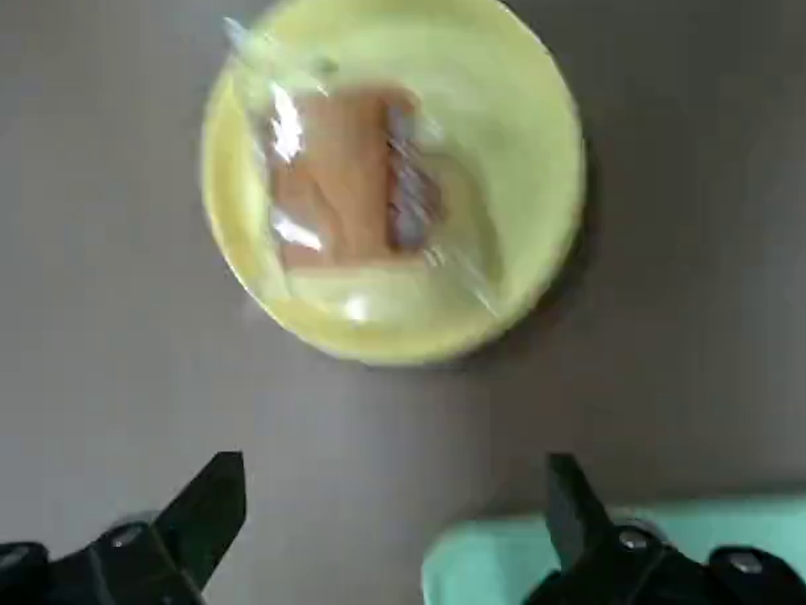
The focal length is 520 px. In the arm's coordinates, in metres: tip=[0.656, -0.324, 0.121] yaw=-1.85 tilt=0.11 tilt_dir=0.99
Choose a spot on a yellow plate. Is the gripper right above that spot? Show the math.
Yellow plate: pixel (530, 143)
Going straight down, the gripper lands at: (437, 366)
Error right in the image ≈ 0.047 m
Error up in the image ≈ 0.114 m
Image right, in the arm's axes = (cos(yaw), sin(yaw)) = (cos(-1.85), sin(-1.85)) = (-0.276, -0.961)
Image up, in the arm's axes = (-sin(yaw), cos(yaw)) = (0.961, -0.276)
Move = error right * image right + error up * image up = 0.047 * (-0.276, -0.961) + 0.114 * (0.961, -0.276) = (0.097, -0.077) m
Target = tip + move = (0.656, -0.324) + (0.097, -0.077) = (0.753, -0.401) m
Length of the move = sqrt(0.097^2 + (-0.077)^2) = 0.124 m
Lined up (within 0.02 m)? 0.124 >= 0.02, so no
